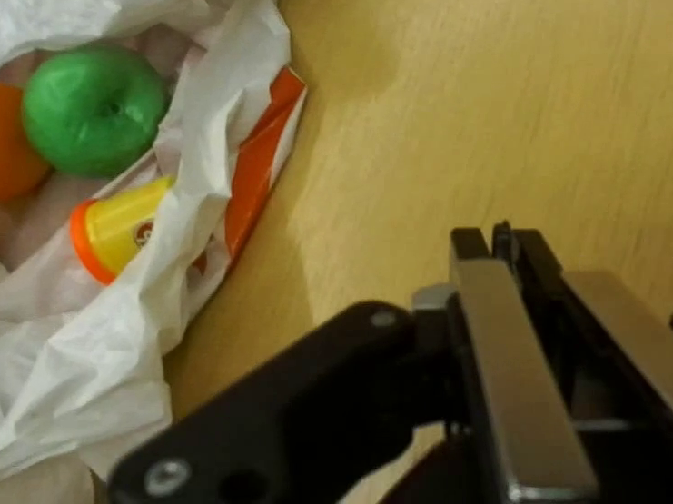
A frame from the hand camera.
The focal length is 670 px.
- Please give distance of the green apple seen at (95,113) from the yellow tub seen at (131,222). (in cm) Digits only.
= 6.9
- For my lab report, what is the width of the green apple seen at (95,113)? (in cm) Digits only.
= 8.1
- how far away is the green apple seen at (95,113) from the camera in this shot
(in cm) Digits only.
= 37.1
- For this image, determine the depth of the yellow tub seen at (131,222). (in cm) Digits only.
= 34.9
